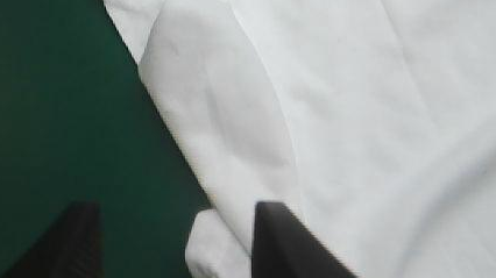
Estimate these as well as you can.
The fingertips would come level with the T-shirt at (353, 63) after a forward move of 9 inches.
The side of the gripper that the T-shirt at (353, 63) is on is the right.
